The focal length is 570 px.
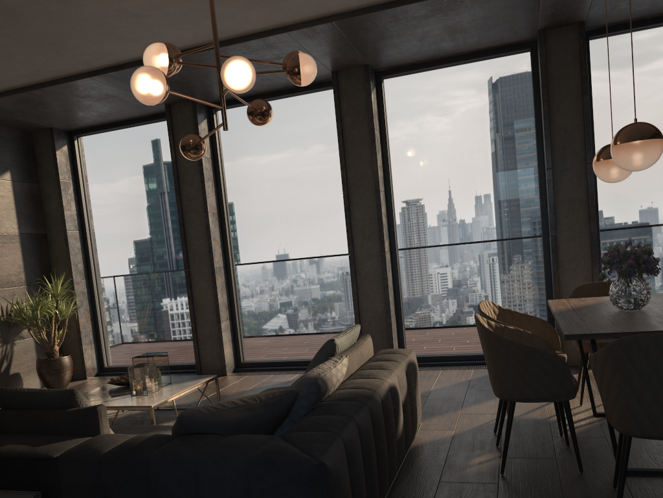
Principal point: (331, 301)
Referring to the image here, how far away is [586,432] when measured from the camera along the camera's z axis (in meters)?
3.54

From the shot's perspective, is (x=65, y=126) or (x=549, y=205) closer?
(x=549, y=205)

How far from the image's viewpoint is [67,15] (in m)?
3.96

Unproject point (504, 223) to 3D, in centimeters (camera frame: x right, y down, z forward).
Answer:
(169, -76, 557)

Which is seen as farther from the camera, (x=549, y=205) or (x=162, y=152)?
(x=162, y=152)

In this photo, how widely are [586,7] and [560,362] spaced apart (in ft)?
10.9

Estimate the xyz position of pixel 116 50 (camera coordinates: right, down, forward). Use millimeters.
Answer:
(-1754, -2050, 4672)

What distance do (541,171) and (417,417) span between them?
3051 mm

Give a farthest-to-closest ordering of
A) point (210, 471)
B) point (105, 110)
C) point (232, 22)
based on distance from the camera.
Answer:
point (105, 110) → point (232, 22) → point (210, 471)

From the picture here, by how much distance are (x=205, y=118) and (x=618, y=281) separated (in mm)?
4680

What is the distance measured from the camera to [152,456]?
2.13 metres

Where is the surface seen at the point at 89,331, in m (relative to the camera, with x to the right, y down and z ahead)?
(-2.98, 0.37, 7.04)

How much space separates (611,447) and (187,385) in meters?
3.02

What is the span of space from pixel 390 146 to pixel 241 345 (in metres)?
2.76

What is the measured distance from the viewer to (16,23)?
4.00 meters

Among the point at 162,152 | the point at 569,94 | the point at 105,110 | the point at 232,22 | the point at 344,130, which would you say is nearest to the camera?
the point at 232,22

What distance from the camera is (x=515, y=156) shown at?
5.47 metres

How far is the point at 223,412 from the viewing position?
2.30m

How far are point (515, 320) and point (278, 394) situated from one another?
2.14 meters

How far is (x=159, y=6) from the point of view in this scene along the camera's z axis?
3.95 metres

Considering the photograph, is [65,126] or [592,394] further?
[65,126]

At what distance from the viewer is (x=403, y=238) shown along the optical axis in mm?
5884

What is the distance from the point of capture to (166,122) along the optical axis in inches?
258
